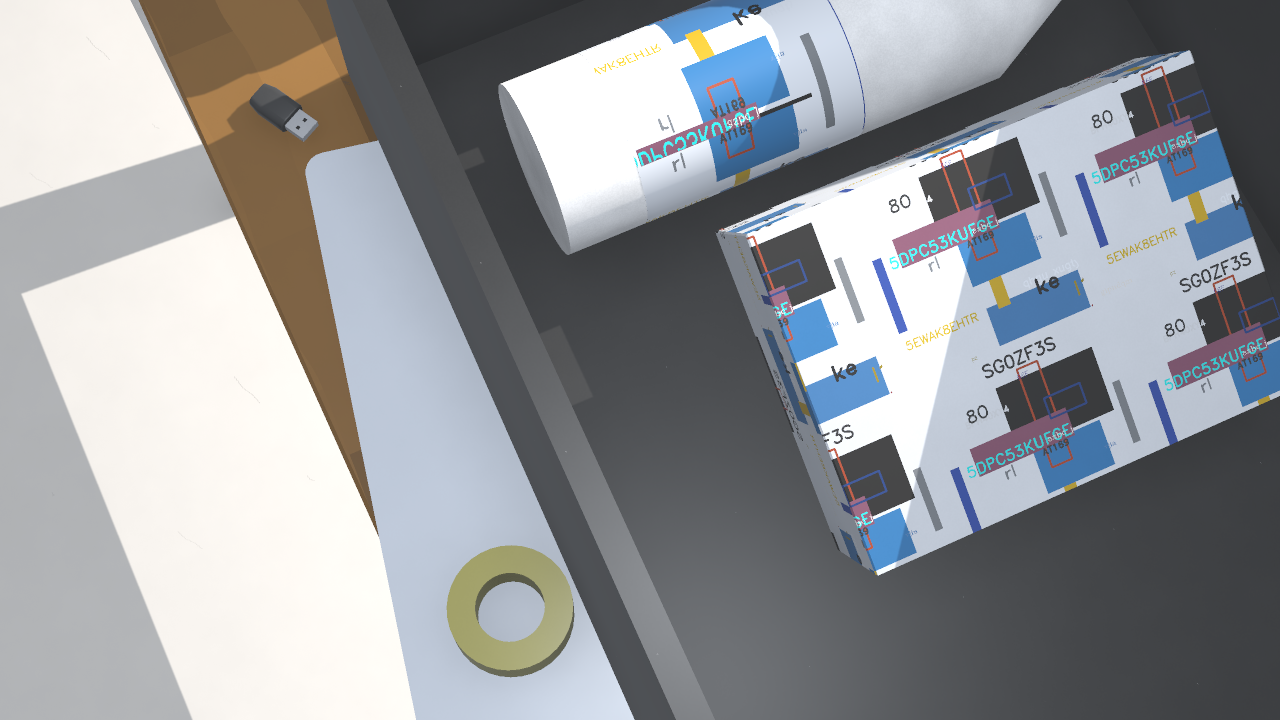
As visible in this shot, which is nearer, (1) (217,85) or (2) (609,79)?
(2) (609,79)

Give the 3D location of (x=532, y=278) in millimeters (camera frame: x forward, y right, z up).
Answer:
(932, -53, 40)

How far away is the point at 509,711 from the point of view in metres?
0.865

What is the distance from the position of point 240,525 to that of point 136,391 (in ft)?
0.491

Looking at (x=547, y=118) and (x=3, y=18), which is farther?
(x=3, y=18)

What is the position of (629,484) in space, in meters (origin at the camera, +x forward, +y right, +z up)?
(0.898, -0.005, -0.059)

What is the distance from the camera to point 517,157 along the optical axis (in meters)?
0.954

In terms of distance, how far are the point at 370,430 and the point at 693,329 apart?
165 mm

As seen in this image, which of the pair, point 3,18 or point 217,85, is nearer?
point 217,85

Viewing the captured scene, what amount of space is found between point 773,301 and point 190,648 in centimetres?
85.4

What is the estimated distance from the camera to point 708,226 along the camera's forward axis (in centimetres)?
94.2

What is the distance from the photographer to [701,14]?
0.892 meters

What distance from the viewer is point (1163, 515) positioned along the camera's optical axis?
0.894 m

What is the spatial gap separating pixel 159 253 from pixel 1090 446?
3.279ft

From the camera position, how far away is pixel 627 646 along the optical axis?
2.377 feet

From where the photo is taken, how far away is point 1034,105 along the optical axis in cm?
85.9

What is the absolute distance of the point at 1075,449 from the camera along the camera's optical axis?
33.15 inches
